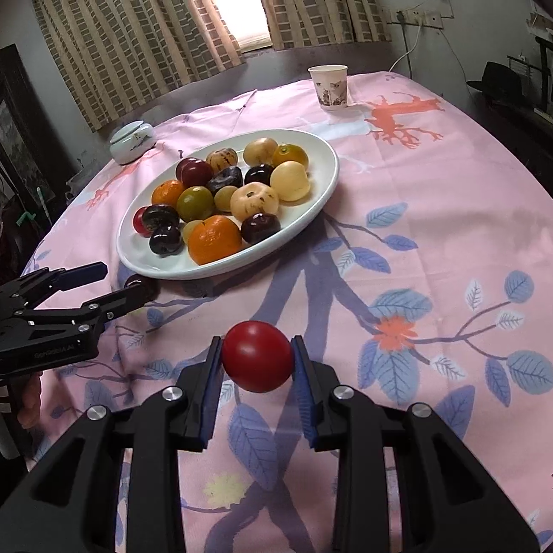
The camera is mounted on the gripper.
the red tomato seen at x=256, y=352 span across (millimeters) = 33
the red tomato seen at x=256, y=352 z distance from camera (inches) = 4.1
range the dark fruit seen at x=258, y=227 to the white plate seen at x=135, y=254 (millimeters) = 143
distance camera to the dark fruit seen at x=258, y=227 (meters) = 0.198
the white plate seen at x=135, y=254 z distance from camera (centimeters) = 25.6
